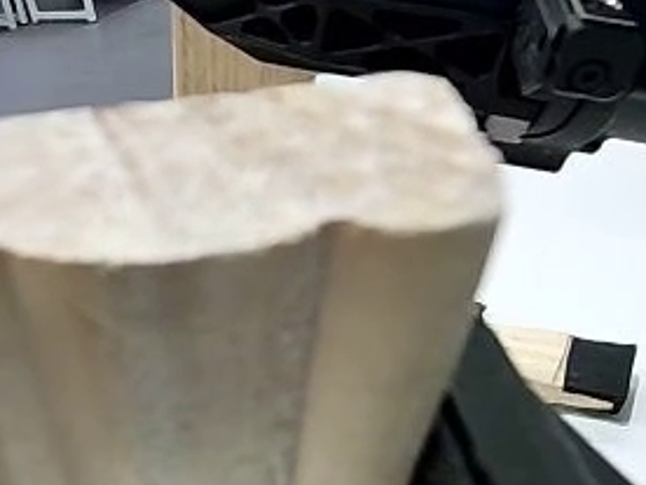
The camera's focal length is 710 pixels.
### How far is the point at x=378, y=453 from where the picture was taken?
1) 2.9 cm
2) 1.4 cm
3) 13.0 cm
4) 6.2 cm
4

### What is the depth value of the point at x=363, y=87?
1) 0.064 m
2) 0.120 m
1

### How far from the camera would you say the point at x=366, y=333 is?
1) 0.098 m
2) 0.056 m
2

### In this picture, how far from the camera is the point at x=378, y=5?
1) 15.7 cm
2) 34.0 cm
1

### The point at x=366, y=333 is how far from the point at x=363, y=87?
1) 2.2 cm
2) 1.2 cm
1

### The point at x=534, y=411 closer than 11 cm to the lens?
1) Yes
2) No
1

